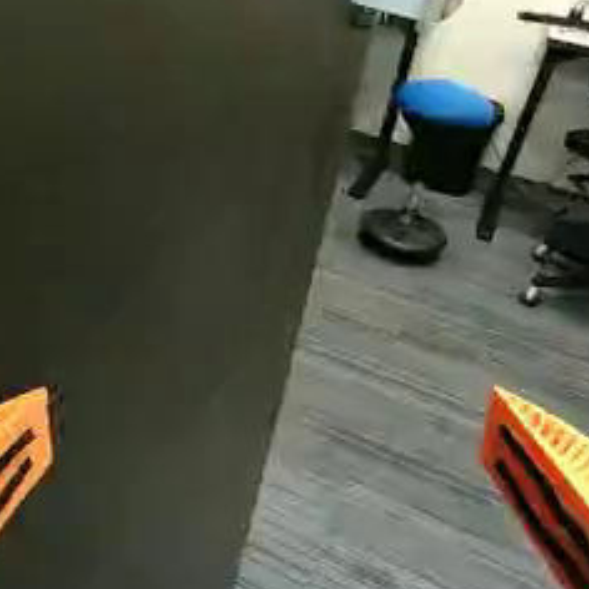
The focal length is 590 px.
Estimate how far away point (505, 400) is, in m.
0.171
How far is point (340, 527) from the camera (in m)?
1.185
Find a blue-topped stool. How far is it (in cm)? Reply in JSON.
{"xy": [450, 118], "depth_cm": 183.5}
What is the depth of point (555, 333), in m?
1.904
